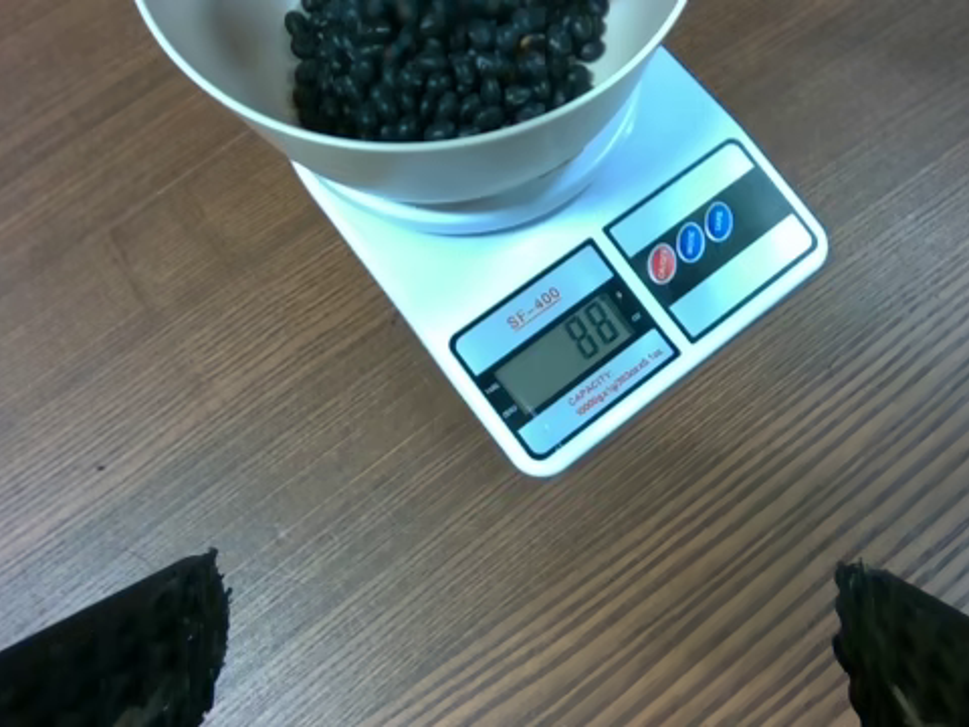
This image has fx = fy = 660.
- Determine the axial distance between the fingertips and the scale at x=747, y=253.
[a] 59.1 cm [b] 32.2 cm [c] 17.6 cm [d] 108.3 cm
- [c]
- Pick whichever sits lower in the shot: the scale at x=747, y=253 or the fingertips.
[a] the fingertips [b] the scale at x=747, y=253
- [a]
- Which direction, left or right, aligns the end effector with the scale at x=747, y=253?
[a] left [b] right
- [b]
